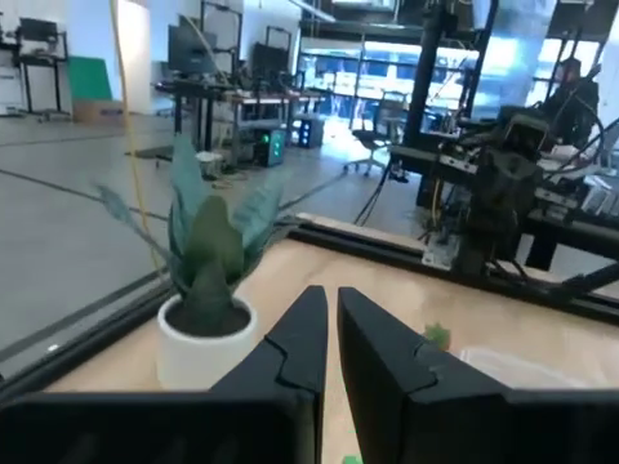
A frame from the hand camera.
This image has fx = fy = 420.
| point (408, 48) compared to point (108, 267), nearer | point (108, 267) |
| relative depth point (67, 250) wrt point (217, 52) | -6.6 feet |
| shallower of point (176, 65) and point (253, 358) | point (253, 358) |
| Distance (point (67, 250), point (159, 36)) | 11.5 feet |
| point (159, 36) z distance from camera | 16.7 feet |
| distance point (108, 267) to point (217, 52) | 10.2 feet |
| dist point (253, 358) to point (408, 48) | 18.7 feet |
